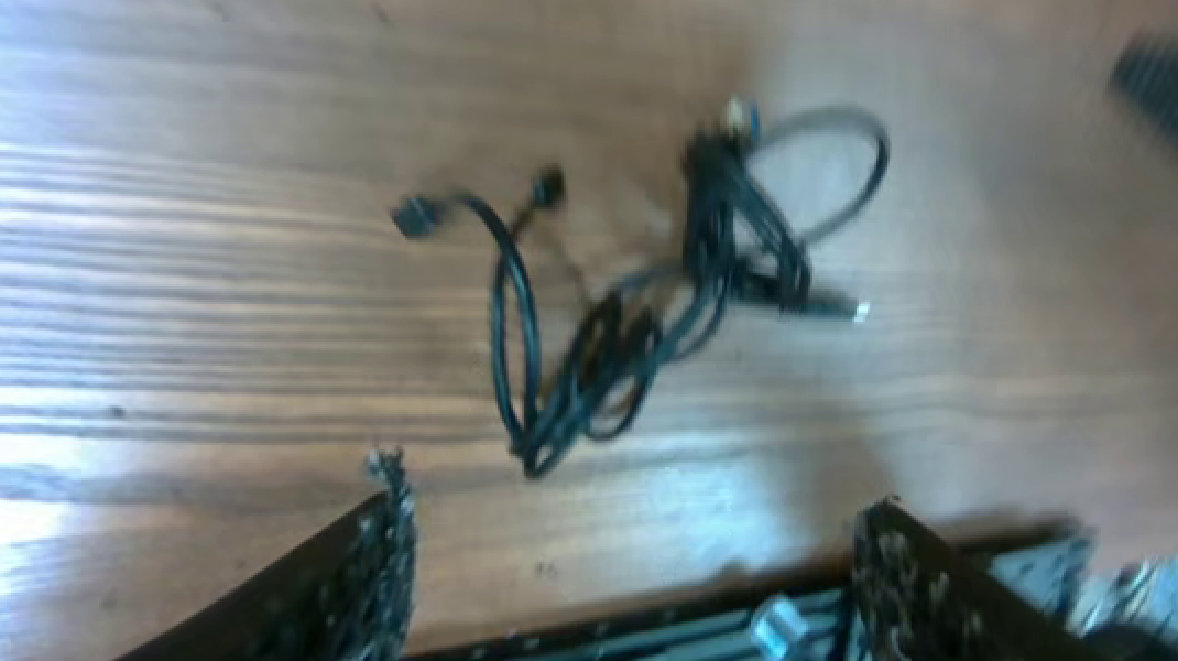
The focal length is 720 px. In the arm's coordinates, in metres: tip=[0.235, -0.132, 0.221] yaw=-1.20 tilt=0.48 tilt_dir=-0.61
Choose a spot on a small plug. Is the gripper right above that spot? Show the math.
Small plug: at (417, 214)
Spot straight below the gripper: (424, 256)
Offset right in the picture ~ -0.002 m
Offset up in the picture ~ 0.019 m
Picture right, in the arm's axes = (cos(yaw), sin(yaw)) = (cos(-1.20), sin(-1.20)) = (0.362, -0.932)
Picture up, in the arm's axes = (-sin(yaw), cos(yaw)) = (0.932, 0.362)
Move = offset right * picture right + offset up * picture up = -0.002 * (0.362, -0.932) + 0.019 * (0.932, 0.362) = (0.017, 0.009) m
Goal = tip + move = (0.235, -0.132) + (0.017, 0.009) = (0.252, -0.123) m
Length of the move = sqrt(0.017**2 + 0.009**2) = 0.019 m
Lined up (within 0.02 m)? 0.019 < 0.02, so yes
